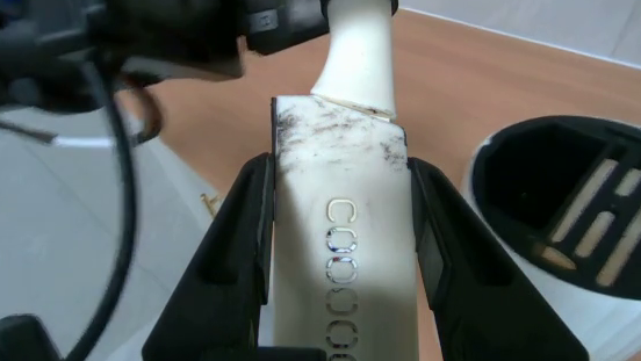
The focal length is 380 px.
In camera coordinates, the surface at column 581, row 67 has a depth of 0.65 m.
Between the surface at column 332, row 150 and the surface at column 582, row 265, the nearer to the camera turns out to be the surface at column 332, row 150.
The depth of the surface at column 211, row 124 is 0.71 m.
Of the surface at column 264, row 163 and the surface at column 92, row 244, the one in front from the camera's view is the surface at column 264, row 163.
